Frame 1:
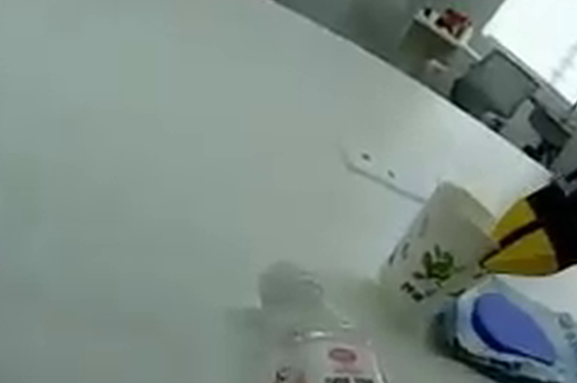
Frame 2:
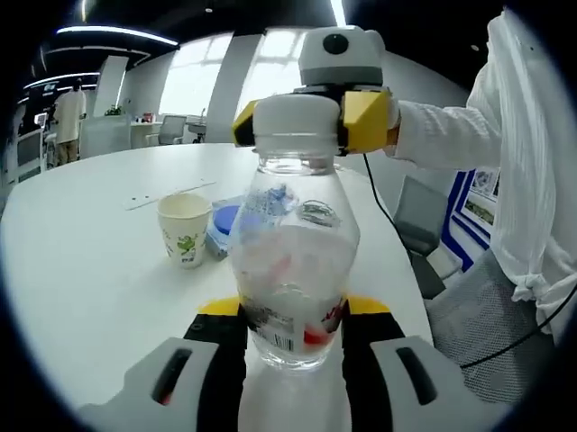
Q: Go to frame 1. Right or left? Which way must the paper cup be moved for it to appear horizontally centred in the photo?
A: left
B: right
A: A: left
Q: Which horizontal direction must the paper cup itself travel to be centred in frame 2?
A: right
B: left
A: A: right
